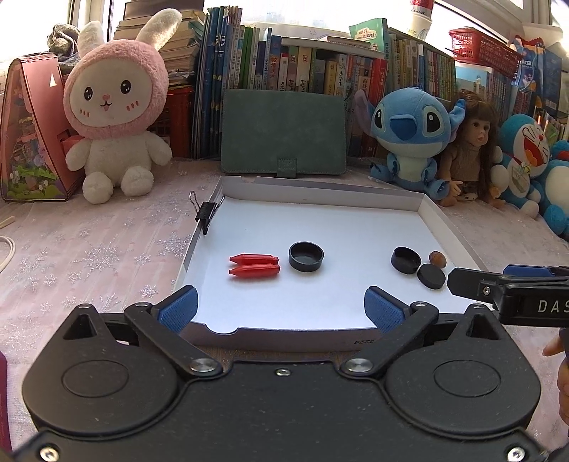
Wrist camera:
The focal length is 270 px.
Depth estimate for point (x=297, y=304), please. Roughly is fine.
About 22 cm from the camera.
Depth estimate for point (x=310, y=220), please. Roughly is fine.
About 33 cm from the camera.
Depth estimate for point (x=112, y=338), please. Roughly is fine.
About 6 cm from the camera.
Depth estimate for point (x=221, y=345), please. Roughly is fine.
About 17 cm from the camera.
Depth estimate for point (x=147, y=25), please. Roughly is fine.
About 28 cm from the camera.
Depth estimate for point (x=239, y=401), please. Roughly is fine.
About 5 cm from the camera.
